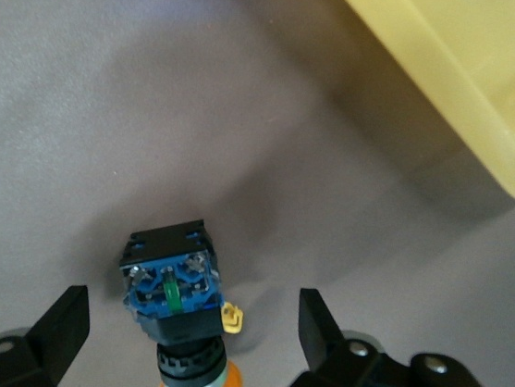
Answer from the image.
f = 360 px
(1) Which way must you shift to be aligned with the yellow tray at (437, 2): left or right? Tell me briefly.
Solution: Right, I think.
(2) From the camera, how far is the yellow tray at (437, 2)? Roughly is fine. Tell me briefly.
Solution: Estimated at 14 centimetres.
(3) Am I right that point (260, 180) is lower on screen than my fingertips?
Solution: No.
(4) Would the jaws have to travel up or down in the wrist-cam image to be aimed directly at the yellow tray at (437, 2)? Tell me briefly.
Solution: I'd say up.
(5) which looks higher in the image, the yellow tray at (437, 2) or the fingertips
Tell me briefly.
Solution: The yellow tray at (437, 2) is higher in the image.
